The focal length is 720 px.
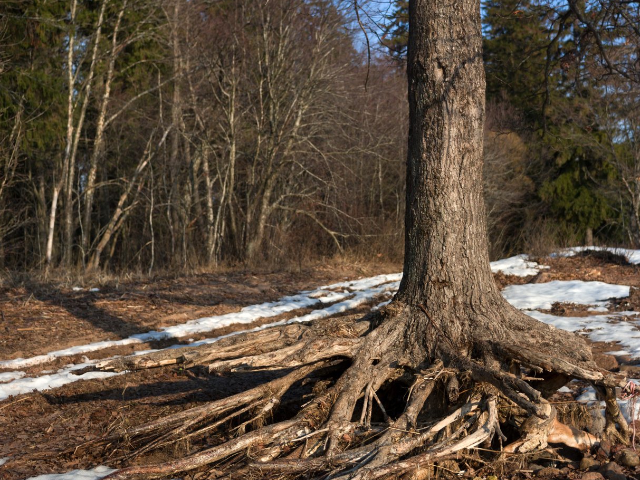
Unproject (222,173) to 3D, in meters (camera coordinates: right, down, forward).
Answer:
(-2.57, -1.80, 19.66)

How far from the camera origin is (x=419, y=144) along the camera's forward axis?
5392mm

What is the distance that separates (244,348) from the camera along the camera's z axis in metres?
5.29

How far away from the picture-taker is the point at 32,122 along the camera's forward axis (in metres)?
15.4

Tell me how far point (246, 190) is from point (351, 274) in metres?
5.55

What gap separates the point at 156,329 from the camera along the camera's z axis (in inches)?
376

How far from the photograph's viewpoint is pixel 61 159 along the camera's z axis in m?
17.3

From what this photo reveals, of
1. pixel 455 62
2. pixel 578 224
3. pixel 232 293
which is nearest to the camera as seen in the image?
pixel 455 62

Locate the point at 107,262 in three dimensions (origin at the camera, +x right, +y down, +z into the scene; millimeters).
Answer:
(-5339, 545, 19025)

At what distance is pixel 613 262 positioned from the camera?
14.1m

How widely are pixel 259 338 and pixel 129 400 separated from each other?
1.71 m

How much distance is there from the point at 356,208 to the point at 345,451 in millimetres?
17840

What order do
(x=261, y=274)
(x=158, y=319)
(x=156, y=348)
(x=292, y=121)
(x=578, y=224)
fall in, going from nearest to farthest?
1. (x=156, y=348)
2. (x=158, y=319)
3. (x=261, y=274)
4. (x=292, y=121)
5. (x=578, y=224)

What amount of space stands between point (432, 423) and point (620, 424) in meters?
1.36

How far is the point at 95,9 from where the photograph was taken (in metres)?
17.5

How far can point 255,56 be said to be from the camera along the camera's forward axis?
62.3 ft

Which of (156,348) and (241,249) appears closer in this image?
(156,348)

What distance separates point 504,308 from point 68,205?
43.0ft

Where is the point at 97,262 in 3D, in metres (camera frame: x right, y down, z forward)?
(-5.04, 0.49, 17.13)

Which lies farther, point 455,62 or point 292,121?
point 292,121

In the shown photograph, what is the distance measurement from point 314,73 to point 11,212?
26.4 feet

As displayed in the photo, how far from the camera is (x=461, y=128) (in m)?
5.28

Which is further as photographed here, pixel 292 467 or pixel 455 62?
pixel 455 62
